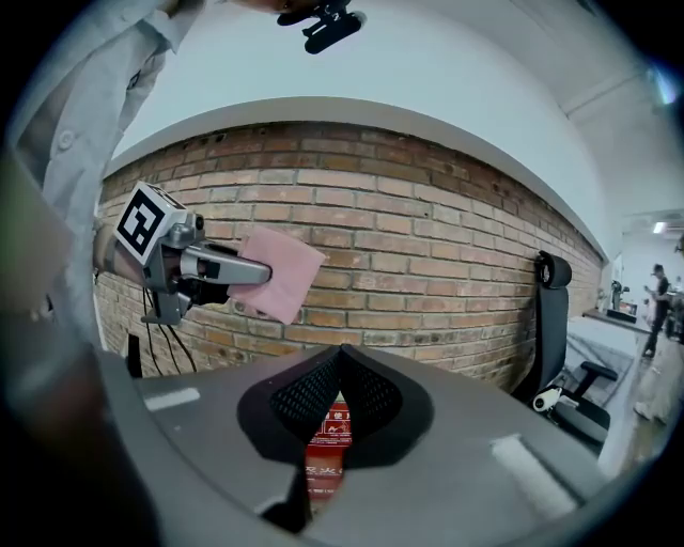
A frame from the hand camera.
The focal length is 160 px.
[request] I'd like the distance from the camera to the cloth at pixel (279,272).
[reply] I'd estimate 200mm.
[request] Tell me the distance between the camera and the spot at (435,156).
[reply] Close to 454mm.
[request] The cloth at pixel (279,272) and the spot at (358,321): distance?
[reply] About 337mm.
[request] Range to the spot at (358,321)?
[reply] 472mm or so.
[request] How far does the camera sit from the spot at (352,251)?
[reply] Depth: 458mm.
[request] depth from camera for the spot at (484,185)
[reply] I'd estimate 469mm.
